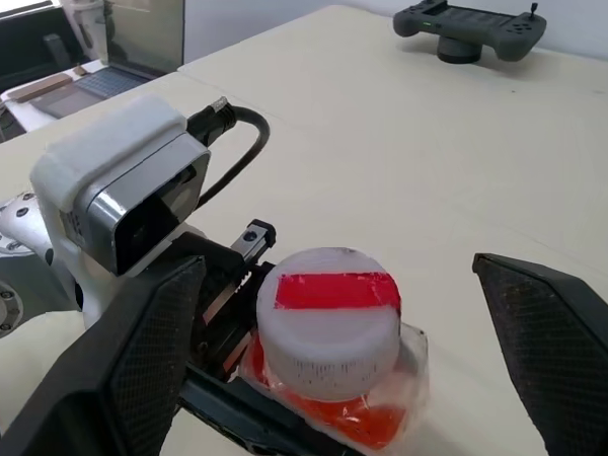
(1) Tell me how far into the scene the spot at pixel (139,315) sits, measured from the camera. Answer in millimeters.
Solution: Approximately 69 millimeters
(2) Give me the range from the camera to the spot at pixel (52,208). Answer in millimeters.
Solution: Approximately 117 millimeters
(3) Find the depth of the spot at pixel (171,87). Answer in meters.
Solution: Approximately 0.634 meters
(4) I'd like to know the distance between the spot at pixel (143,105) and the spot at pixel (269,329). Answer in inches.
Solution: Approximately 3.2 inches
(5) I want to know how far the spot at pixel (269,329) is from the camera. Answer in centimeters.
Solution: Approximately 11.3 centimeters
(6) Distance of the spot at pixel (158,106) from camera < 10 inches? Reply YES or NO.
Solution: YES
